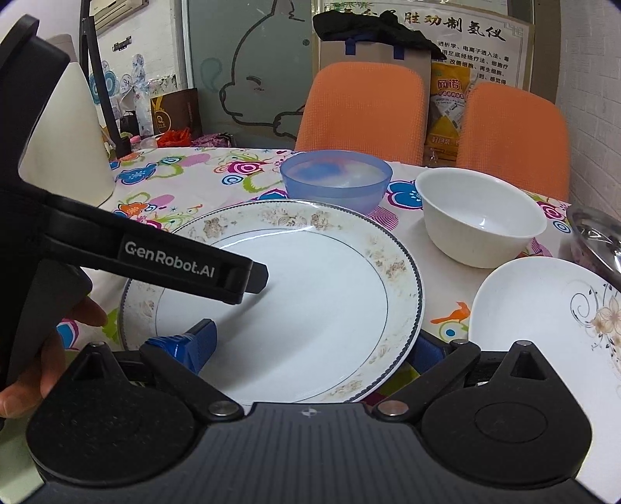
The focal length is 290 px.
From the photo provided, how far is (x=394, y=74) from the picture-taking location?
660mm

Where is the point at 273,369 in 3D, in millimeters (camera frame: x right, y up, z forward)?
(-18, -55, 131)

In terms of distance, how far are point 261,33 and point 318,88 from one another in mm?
750

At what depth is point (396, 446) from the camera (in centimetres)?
4.4

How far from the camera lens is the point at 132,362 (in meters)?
0.075

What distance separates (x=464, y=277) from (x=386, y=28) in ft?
3.386

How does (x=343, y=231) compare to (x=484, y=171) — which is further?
(x=484, y=171)

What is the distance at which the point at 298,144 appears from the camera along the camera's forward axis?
831mm

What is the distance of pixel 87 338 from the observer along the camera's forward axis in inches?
6.02

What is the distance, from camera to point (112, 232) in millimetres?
79

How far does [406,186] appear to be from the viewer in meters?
0.320

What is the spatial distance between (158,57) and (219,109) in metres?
0.631

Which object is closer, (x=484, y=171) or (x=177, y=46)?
(x=484, y=171)

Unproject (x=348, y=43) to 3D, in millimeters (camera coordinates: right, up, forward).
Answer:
(140, 772, 855)

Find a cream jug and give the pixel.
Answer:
(66,139)

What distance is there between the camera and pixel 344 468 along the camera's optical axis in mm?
39

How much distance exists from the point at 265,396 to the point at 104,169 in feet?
1.252

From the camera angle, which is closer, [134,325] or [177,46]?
[134,325]
